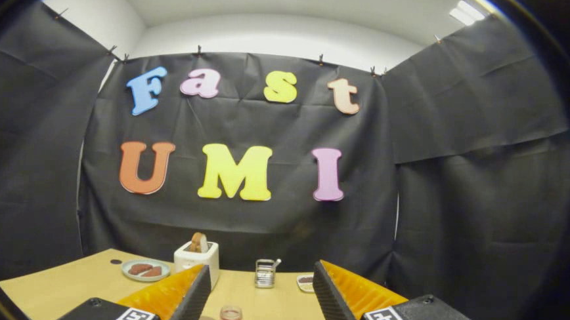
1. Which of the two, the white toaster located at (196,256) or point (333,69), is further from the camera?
point (333,69)
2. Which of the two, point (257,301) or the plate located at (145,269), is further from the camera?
the plate located at (145,269)
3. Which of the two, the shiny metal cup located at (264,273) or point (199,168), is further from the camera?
point (199,168)
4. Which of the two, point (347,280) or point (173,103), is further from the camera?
point (173,103)
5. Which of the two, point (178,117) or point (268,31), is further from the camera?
point (268,31)
